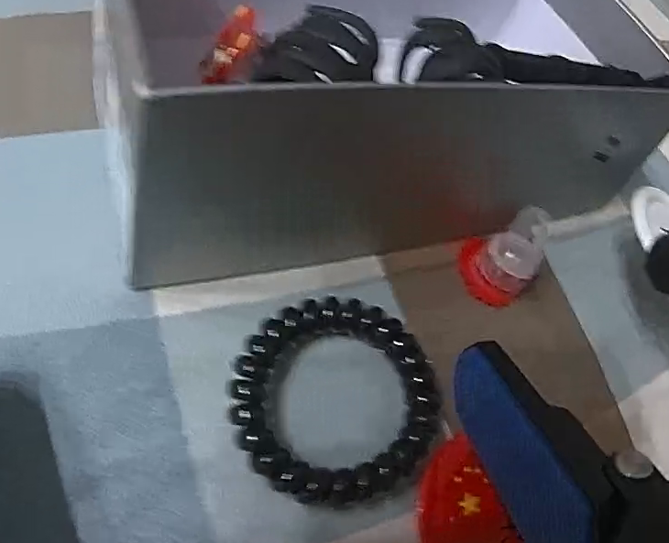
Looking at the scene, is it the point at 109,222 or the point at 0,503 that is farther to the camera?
the point at 109,222

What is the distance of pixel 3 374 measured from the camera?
0.111 meters

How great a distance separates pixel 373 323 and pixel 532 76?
0.312 ft

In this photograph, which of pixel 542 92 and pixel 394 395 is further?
pixel 394 395

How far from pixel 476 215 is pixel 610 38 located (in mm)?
99

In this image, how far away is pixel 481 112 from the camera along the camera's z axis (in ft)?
0.388

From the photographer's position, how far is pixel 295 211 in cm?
12.7

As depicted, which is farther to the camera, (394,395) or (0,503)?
(394,395)

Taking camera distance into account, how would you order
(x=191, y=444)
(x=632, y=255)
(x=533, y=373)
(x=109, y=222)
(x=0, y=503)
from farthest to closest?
(x=632, y=255) > (x=533, y=373) > (x=109, y=222) > (x=191, y=444) > (x=0, y=503)

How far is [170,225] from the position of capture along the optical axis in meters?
0.114

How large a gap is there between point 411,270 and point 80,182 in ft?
0.320

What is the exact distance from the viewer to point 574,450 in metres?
0.079

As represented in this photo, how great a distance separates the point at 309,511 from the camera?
120mm

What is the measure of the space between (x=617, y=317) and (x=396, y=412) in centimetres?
9.7

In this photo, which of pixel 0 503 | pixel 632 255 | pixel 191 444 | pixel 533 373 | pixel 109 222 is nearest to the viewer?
pixel 0 503

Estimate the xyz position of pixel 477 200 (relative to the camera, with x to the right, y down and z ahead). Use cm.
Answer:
(4.1, -1.9, 15.5)

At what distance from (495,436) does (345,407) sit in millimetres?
46

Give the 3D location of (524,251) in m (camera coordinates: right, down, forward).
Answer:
(0.056, -0.004, 0.160)

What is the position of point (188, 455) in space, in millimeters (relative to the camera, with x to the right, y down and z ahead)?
(-31, 42, 118)

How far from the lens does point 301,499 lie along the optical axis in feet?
0.378

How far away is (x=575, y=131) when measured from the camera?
143mm

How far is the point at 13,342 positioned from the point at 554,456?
0.114m

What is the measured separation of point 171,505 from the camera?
4.38 inches
